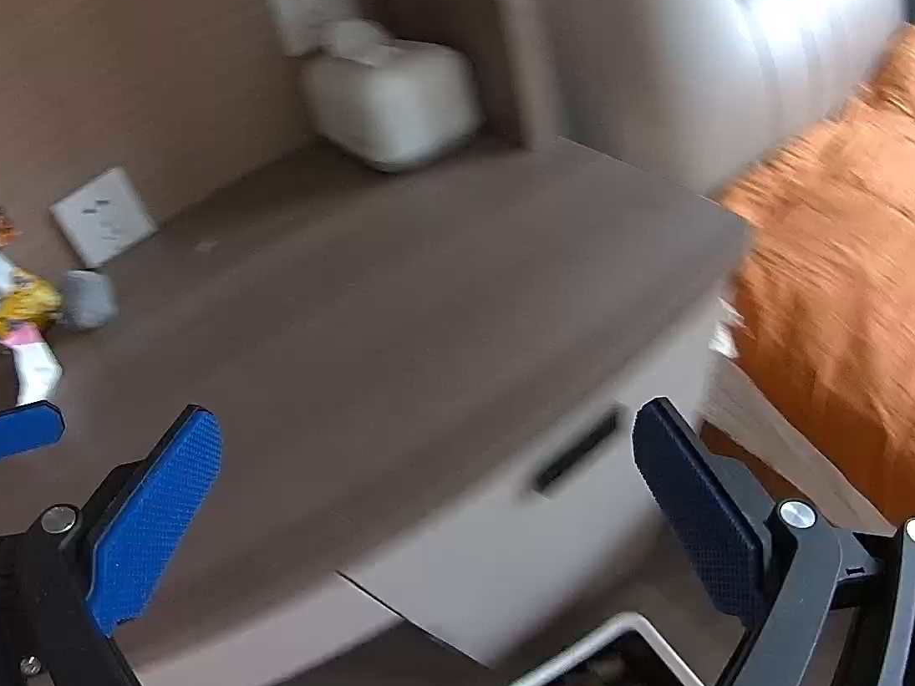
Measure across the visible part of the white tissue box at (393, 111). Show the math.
True size ≈ 10.9 cm
Edges: (381, 45), (404, 169)
Size in pixels = √((404 − 381)² + (169 − 45)²) = 126 px
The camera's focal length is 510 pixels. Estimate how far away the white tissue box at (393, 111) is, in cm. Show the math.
Distance from the camera = focal length × true size ÷ size in pixels = 510 × 10.9 ÷ 126 = 44.1 cm
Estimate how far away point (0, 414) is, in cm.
13.9
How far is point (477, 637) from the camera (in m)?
0.44
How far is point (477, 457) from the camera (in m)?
0.22
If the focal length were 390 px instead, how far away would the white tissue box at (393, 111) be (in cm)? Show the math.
Distance from the camera = focal length × true size ÷ size in pixels = 390 × 10.9 ÷ 126 = 33.7 cm
